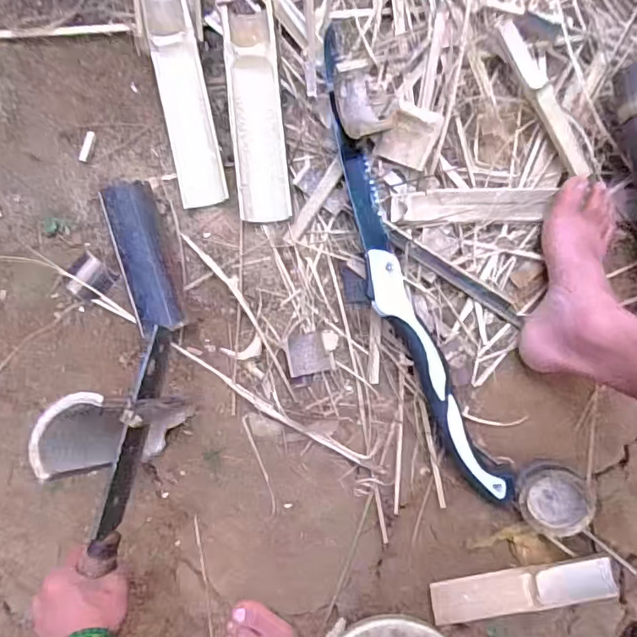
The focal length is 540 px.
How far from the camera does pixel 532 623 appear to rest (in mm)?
635

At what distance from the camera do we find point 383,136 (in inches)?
25.47

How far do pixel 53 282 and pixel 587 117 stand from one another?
691 mm

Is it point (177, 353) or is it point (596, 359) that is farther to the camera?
point (177, 353)

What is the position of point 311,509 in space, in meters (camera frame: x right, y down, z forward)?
(-0.009, 0.236, 0.661)

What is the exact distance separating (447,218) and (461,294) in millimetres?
96

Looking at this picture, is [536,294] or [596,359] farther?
[536,294]

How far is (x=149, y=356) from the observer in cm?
52.1

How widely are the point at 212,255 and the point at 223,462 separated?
25.9 cm

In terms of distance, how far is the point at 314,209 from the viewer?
2.199 feet

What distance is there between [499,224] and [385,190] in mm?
148

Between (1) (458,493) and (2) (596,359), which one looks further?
(1) (458,493)

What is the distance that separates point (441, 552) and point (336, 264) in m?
0.373

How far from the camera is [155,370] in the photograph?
53.9cm

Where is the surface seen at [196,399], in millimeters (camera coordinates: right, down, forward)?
(-152, 100, 666)

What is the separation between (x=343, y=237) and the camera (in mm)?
677

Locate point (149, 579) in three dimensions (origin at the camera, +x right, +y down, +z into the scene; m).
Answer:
(-0.206, 0.320, 0.654)

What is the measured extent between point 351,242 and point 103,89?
1.222 ft

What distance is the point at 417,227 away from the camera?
663 mm

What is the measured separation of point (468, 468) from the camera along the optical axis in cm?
62.5

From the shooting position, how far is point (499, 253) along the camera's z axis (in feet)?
2.192
